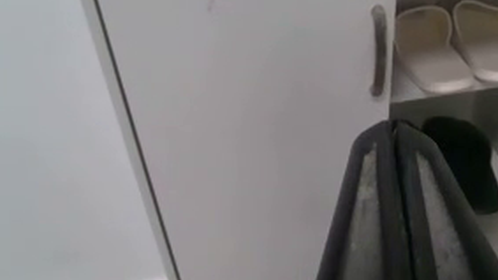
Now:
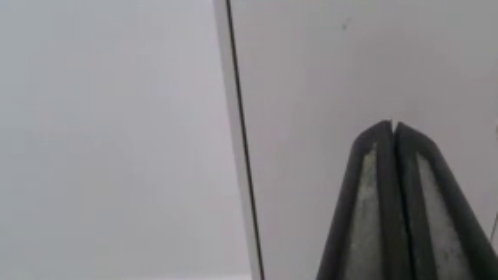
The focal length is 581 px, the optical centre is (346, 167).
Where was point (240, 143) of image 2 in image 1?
[127, 131]
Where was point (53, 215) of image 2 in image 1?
out of view
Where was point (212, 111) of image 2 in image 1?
[109, 115]
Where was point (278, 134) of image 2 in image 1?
[164, 118]
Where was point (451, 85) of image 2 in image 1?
[321, 55]
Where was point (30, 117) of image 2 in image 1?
out of view
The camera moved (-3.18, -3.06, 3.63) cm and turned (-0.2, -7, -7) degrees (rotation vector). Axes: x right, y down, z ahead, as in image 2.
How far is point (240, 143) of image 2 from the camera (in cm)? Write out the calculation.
Same point in image 1: (127, 131)
Lens distortion: small
With the camera's turn undone = (127, 131) rotated by (0.2, 7, 7) degrees = (210, 109)
Parallax in y = 109 − 143 = -34 px
Pixels from centre = 109 − 167 = -58 px
Depth = (focal length × move down − pixels from centre × move ahead) ÷ parallax = (581 × (-3.06) − (-58) × 3.63) ÷ (-34) = (-1777.86 − (-210.54)) ÷ (-34) = -1567.32 ÷ (-34) = 46.1 cm
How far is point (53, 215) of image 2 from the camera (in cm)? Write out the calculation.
Same point in image 1: out of view, so can't triangulate
Estimated depth ≈ 85.2 cm
